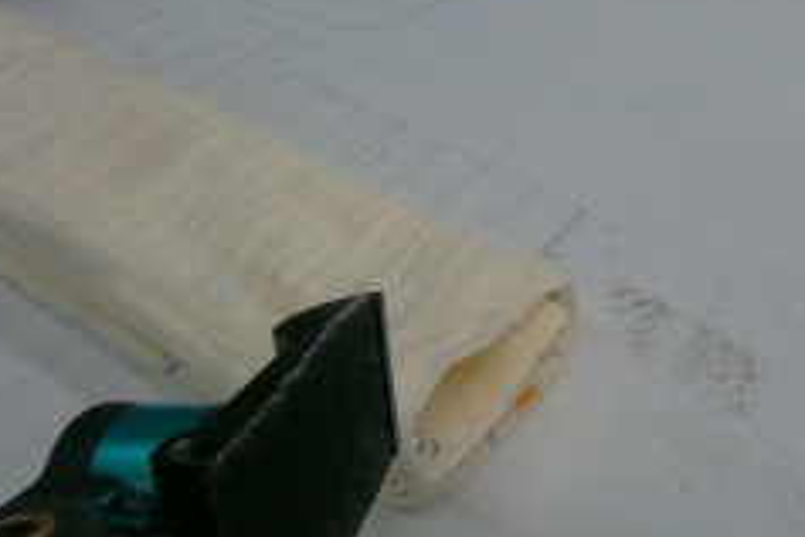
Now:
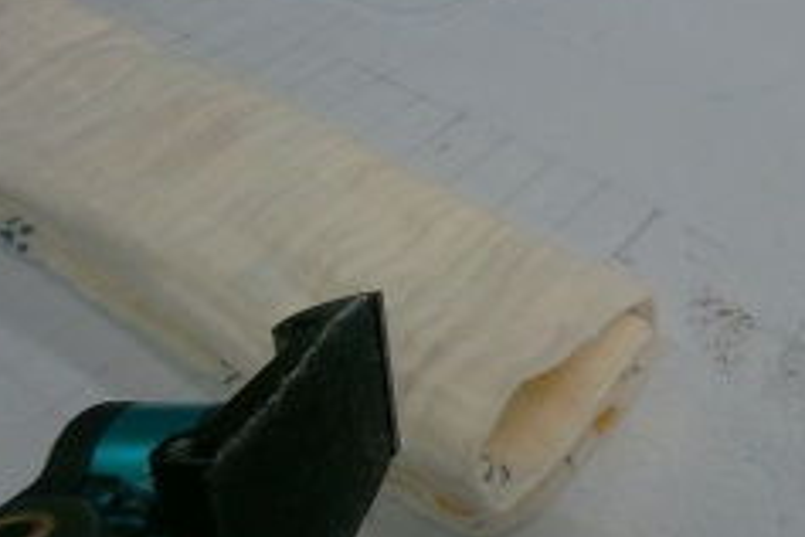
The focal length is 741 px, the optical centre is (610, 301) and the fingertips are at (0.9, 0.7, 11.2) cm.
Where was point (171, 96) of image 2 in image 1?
[119, 106]
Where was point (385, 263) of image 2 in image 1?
[326, 262]
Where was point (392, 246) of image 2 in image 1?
[331, 246]
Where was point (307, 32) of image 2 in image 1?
[254, 47]
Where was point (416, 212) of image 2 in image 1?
[351, 212]
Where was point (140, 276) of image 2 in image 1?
[95, 279]
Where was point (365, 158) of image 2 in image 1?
[304, 163]
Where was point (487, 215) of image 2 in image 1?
[420, 215]
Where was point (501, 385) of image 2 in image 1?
[432, 366]
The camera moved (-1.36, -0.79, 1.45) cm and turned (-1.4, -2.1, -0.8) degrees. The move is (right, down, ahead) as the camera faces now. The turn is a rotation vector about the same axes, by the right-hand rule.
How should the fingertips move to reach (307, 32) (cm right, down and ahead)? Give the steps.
Same point in image 1: (254, 47)
Lens distortion: small, but the parallax is too slight for a reliable depth
Estimated depth ≈ 28.0 cm
Right of the camera = (x - centre x) × depth / focal length = (307 - 610) × 28.0 / 741 = -11.4 cm
Down from the camera = (y - centre y) × depth / focal length = (32 - 301) × 28.0 / 741 = -10.2 cm
From the fingertips = (right, down, depth) - fingertips = (-11.4, -10.2, 28.0) - (0.9, 0.7, 11.2) = (-12.3, -10.9, 16.8) cm
Between the fingers? no
